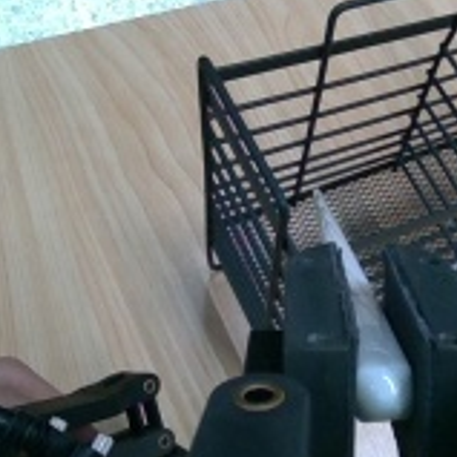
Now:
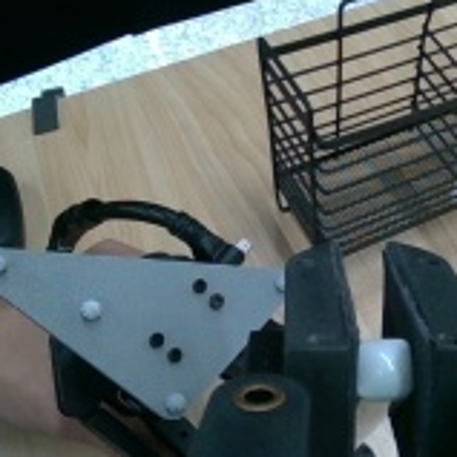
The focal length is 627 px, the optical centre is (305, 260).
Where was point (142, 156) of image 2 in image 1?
[20, 170]
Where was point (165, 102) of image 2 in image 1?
[57, 88]
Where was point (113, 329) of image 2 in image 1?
out of view
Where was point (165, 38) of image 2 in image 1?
out of view
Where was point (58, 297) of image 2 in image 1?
out of view
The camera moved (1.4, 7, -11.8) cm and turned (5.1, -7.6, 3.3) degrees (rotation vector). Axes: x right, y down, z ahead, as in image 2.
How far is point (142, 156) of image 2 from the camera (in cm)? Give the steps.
Same point in image 1: (20, 170)
Lens distortion: small
With the camera's turn undone = (20, 170) rotated by (-5.1, 7.6, -3.3) degrees = (114, 243)
Disparity in y = 243 - 156 = 87 px
Pixels from centre = 243 - 260 = -17 px
Depth = (focal length * move down - pixels from centre * move ahead) / disparity = (627 * 7 - (-17) * (-11.8)) / 87 = (4389 - 200.6) / 87 = 4188.4 / 87 = 48.1 cm
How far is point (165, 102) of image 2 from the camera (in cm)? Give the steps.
Same point in image 1: (57, 88)
Lens distortion: small
With the camera's turn undone = (57, 88) rotated by (-5.1, 7.6, -3.3) degrees = (145, 164)
Disparity in y = 164 - 102 = 62 px
Pixels from centre = 164 - 260 = -96 px
Depth = (focal length * move down - pixels from centre * move ahead) / disparity = (627 * 7 - (-96) * (-11.8)) / 62 = (4389 - 1132.8) / 62 = 3256.2 / 62 = 52.5 cm
